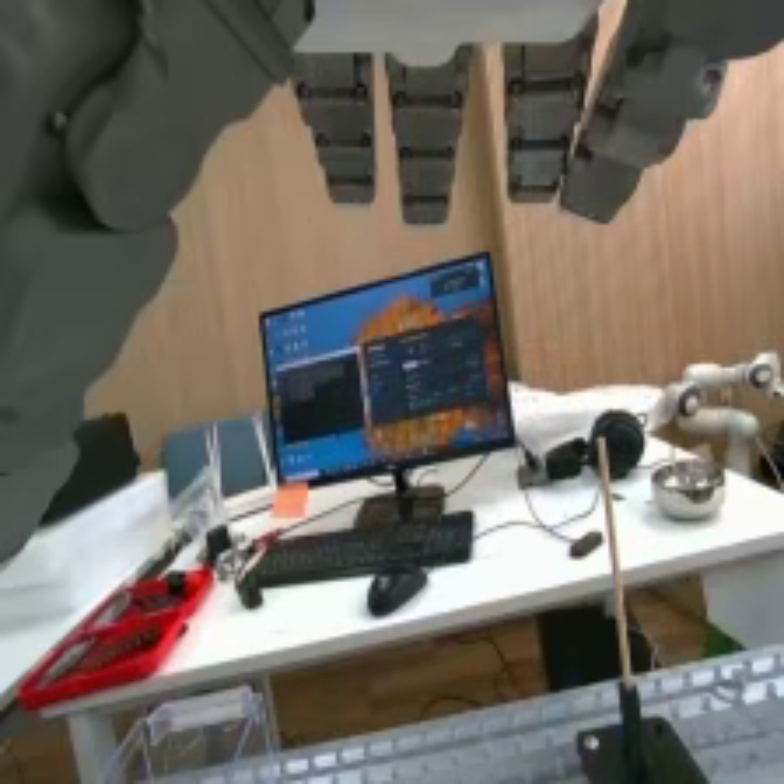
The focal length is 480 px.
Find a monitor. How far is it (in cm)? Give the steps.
Position in the image: (400, 372)
Edges: (271, 388), (500, 356)
Apparent span = √((500 - 271)² + (388 - 356)²) = 231 px
Actual span ≈ 51.8 cm
Depth = focal length · actual span / apparent span = 480 · 51.8 / 231 = 107.6 cm
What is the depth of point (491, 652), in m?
1.852
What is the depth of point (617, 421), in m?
0.974
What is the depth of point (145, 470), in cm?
282.7
